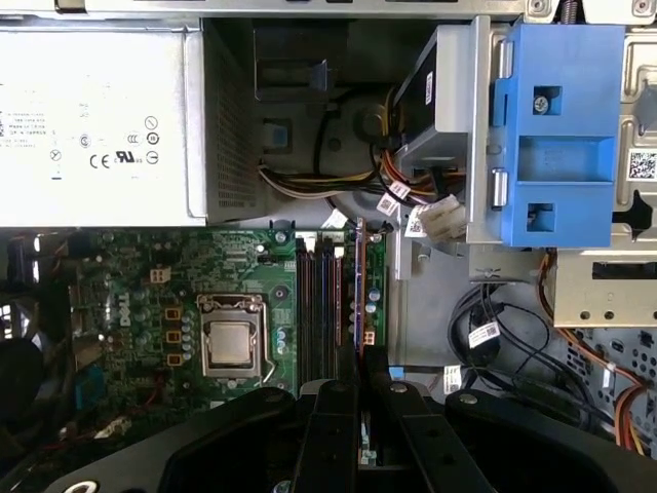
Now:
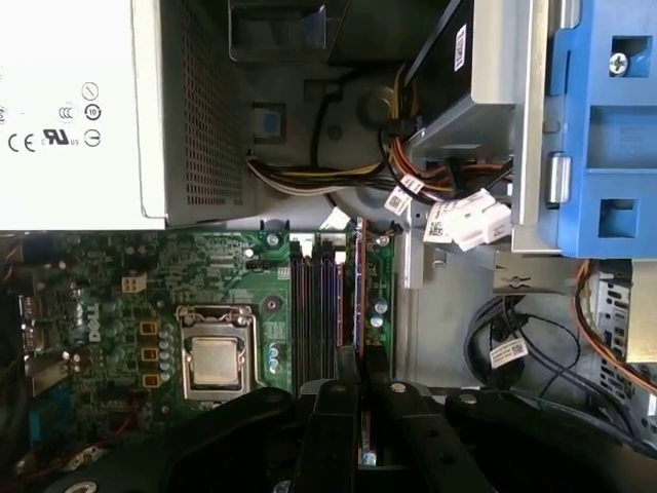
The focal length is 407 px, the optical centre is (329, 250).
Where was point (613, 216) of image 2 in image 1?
[541, 215]
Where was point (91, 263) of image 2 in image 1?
[123, 257]
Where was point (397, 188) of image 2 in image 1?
[387, 193]
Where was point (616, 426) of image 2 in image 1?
[577, 398]
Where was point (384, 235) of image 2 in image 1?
[377, 233]
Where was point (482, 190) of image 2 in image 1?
[451, 195]
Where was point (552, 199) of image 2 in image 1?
[496, 203]
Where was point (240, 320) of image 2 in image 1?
[252, 307]
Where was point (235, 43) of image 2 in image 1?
[259, 87]
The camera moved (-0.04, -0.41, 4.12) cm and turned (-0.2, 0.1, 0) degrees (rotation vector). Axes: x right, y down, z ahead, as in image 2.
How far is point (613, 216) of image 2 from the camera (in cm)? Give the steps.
Same point in image 1: (541, 215)
Lens distortion: small
Without the rotation = (541, 215) rotated by (0.2, -0.1, 0) degrees = (540, 214)
Disparity in x = 540 - 613 = -73 px
Pixels from centre = 540 - 329 = 211 px
Depth = (focal length * move right - pixels from centre * move ahead) / disparity = (407 * (-0.04) - 211 * 4.12) / (-73) = (-16.28 - 869.32) / (-73) = -885.6 / (-73) = 12.1 cm
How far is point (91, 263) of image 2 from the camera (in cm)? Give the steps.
Same point in image 1: (123, 257)
Lens distortion: small
Without the rotation = (123, 257) rotated by (0.2, -0.1, 0) degrees = (122, 256)
Disparity in x = 122 - 91 = 31 px
Pixels from centre = 122 - 329 = -207 px
Depth = (focal length * move right - pixels from centre * move ahead) / disparity = (407 * (-0.04) - (-207) * 4.12) / 31 = (-16.28 - (-852.84)) / 31 = 836.56 / 31 = 27.0 cm
